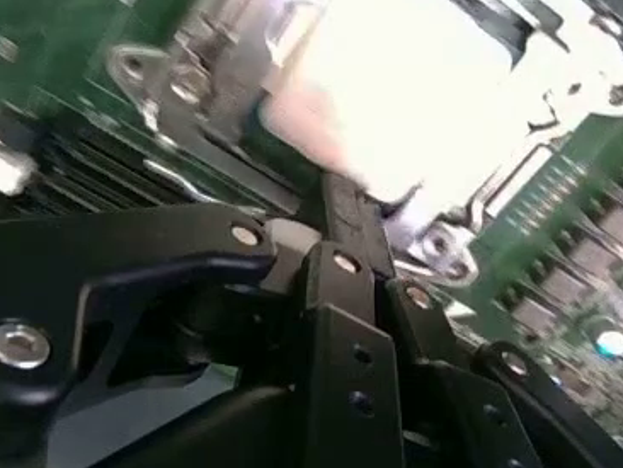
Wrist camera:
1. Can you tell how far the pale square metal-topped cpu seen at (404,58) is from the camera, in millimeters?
142
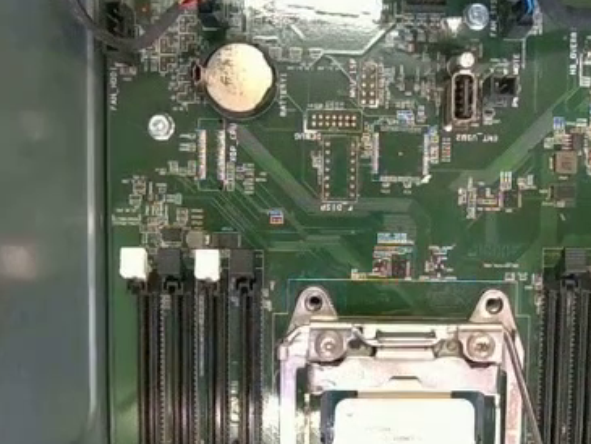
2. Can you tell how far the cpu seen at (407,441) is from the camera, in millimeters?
188
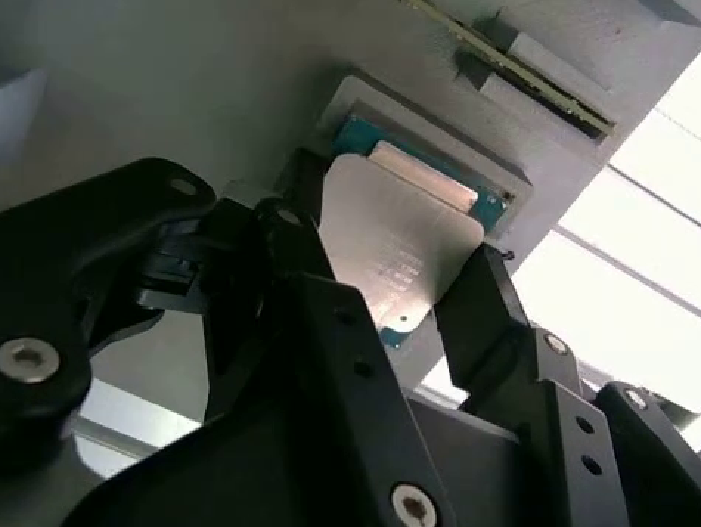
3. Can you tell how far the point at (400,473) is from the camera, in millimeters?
65
